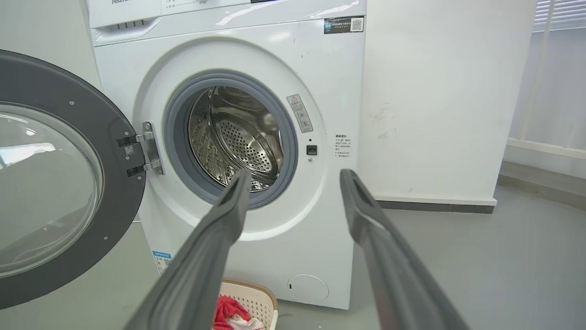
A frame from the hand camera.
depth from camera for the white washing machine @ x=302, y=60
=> around 415 mm
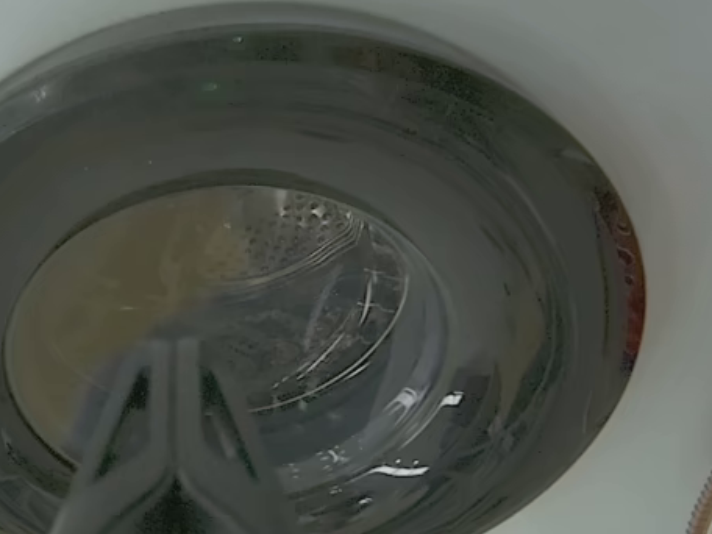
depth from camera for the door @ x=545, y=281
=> around 474 mm
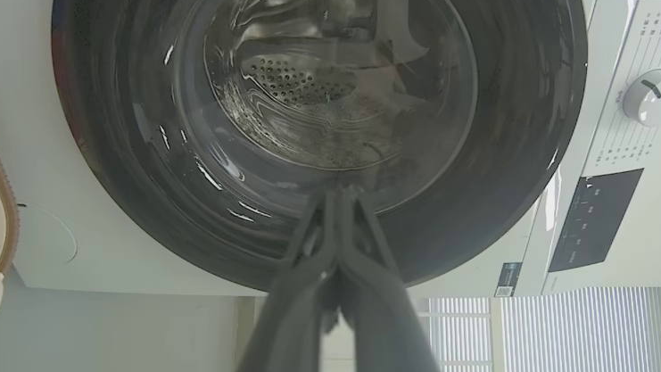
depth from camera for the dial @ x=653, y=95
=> around 419 mm
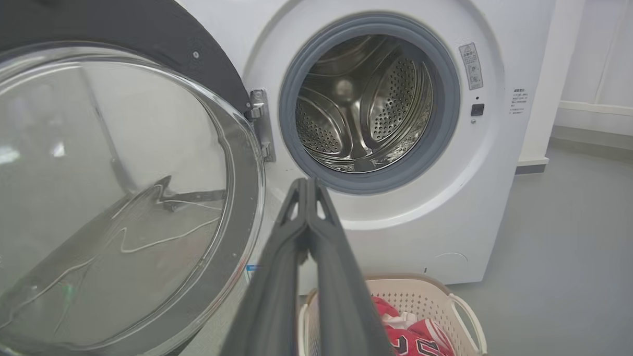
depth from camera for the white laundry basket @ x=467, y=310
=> around 451 mm
